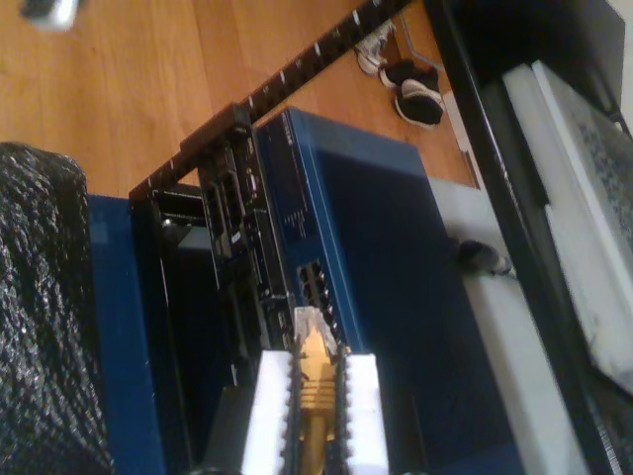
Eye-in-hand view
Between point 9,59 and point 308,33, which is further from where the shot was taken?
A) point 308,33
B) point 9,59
A
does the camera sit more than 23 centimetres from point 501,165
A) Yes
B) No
A
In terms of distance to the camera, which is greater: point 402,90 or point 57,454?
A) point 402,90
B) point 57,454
A
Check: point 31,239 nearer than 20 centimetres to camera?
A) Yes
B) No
B
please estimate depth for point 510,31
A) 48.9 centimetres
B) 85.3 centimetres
A
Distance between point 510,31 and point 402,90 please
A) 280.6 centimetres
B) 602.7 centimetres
A
